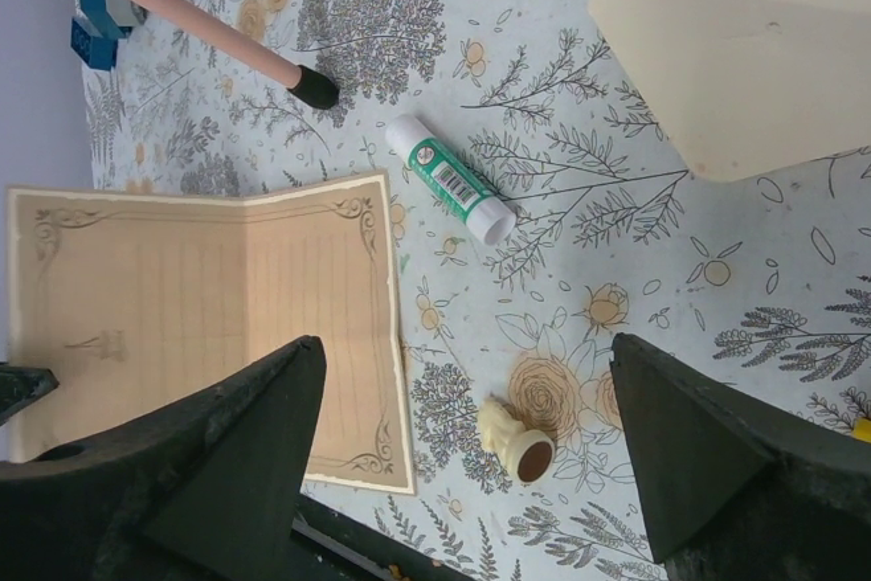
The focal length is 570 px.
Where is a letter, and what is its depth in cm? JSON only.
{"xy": [195, 312], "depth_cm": 37.3}
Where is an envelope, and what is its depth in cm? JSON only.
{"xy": [830, 46], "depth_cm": 17.6}
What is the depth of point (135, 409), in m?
0.35
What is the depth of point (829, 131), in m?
0.18
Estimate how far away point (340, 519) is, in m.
0.40
